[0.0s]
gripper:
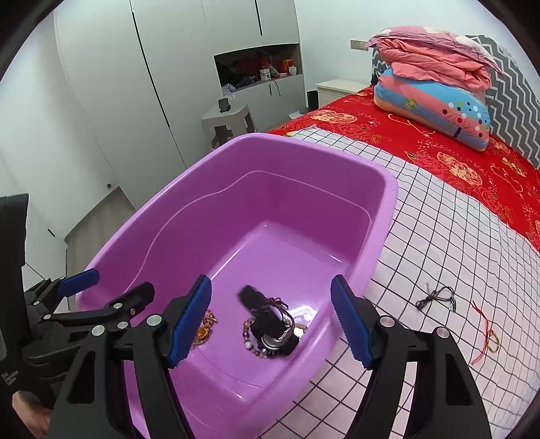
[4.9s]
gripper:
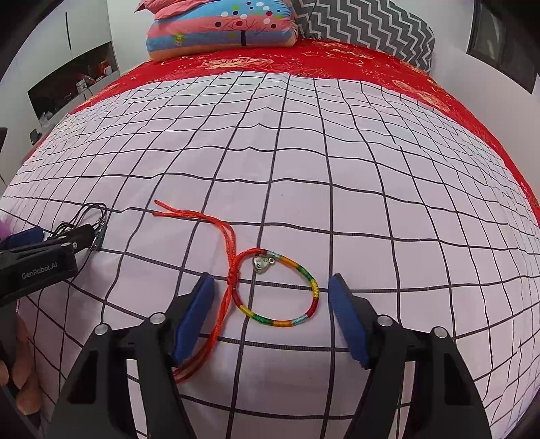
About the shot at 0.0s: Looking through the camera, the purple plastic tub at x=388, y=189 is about 8 inches away.
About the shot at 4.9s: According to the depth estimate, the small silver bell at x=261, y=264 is 5 inches from the camera.
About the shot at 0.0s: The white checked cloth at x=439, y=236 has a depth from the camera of 14 inches.
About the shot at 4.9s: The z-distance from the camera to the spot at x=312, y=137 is 7 inches.
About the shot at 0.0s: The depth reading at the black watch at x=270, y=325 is 10 inches.
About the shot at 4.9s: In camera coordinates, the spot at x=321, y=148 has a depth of 7 inches.
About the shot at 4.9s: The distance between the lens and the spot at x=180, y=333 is 3 inches.
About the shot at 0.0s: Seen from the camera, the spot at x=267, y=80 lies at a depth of 64 inches.
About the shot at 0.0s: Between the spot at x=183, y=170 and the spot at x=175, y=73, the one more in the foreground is the spot at x=175, y=73.
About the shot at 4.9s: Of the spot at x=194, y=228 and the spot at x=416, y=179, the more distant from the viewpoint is the spot at x=416, y=179.
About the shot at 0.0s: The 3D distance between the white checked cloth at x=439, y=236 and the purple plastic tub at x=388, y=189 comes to 12 inches.
